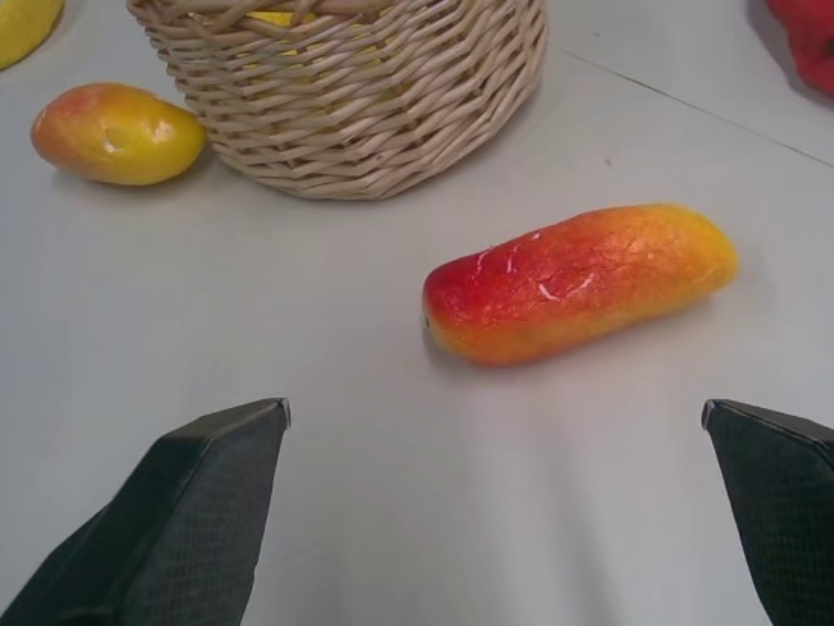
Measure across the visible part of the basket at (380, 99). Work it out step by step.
Physical size ~ 16.4 cm
Opposite edges: (186, 99), (525, 99)
Apparent size = 525 - 186 = 339 px
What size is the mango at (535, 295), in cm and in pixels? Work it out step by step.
Physical size ~ 11.1 cm
Opposite edges: (432, 332), (719, 230)
Apparent size = sqrt((719 - 432)**2 + (332 - 230)**2) = 305 px
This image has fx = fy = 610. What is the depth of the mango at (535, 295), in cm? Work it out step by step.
Distance = focal length * physical size / apparent size = 610 * 11.1 / 305 = 22.2 cm
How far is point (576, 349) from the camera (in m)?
0.24
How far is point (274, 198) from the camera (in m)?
0.32
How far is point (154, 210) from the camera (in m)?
0.34
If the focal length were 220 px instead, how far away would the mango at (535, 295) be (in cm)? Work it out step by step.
Distance = focal length * physical size / apparent size = 220 * 11.1 / 305 = 8.0 cm
